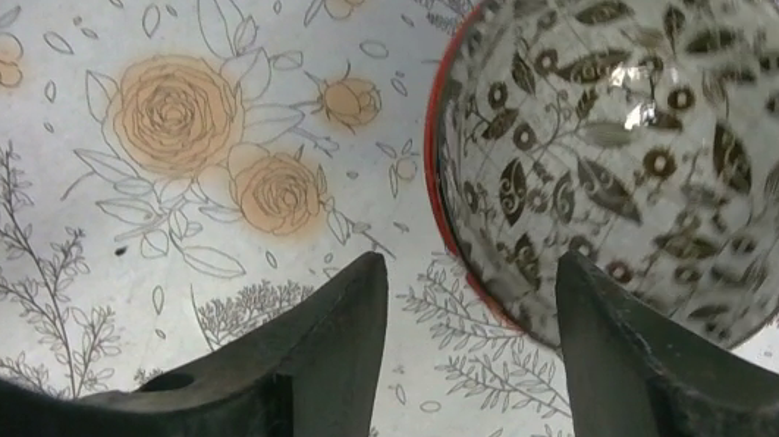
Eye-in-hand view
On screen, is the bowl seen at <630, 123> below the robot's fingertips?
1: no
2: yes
1: no

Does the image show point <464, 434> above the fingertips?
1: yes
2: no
2: no

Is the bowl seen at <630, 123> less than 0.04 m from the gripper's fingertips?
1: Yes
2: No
2: No

